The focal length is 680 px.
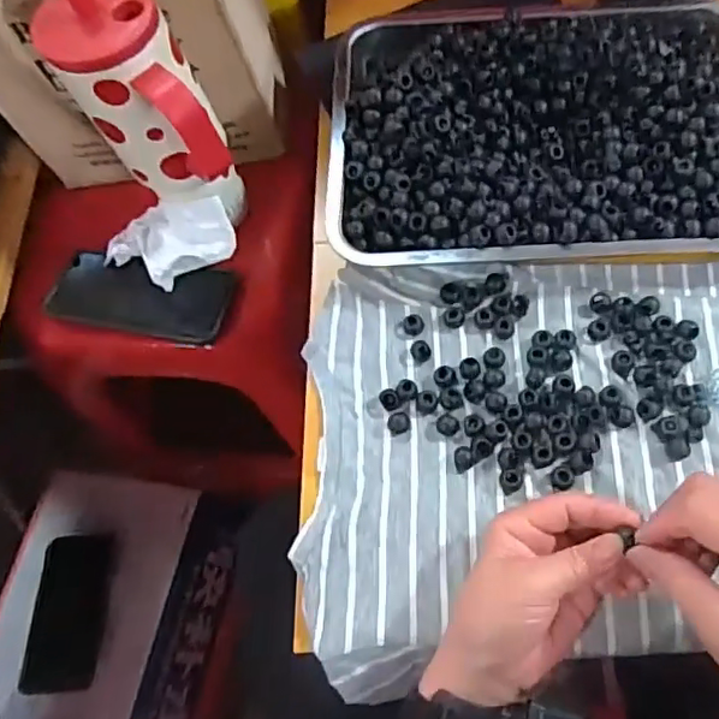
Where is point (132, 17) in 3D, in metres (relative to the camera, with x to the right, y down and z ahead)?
(-0.154, -0.241, 0.507)

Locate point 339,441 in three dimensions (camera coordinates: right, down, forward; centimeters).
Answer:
(-1.0, 5.6, 47.6)

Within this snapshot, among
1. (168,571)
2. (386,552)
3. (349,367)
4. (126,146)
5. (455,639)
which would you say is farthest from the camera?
(168,571)

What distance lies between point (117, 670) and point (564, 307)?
0.628 meters

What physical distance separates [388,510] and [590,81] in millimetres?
357

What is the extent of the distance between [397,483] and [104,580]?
0.530 m

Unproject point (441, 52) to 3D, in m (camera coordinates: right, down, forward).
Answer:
(0.071, -0.251, 0.549)

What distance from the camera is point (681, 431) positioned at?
428 millimetres

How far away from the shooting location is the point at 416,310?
50.6 centimetres

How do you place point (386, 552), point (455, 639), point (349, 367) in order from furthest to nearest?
1. point (349, 367)
2. point (386, 552)
3. point (455, 639)

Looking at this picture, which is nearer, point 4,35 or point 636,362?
point 636,362

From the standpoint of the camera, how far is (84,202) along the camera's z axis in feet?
2.566

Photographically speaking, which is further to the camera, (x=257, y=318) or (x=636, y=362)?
(x=257, y=318)

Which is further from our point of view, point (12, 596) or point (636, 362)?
point (12, 596)

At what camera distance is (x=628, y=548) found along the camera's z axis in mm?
349

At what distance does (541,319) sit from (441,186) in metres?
0.120

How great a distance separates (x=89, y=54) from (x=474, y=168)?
281mm

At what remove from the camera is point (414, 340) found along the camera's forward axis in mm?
495

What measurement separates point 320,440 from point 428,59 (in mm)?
311

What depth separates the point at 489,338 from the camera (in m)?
0.485

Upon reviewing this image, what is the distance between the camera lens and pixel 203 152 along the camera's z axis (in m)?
0.527

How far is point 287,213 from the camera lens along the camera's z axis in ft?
2.340

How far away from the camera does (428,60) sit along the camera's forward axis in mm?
538
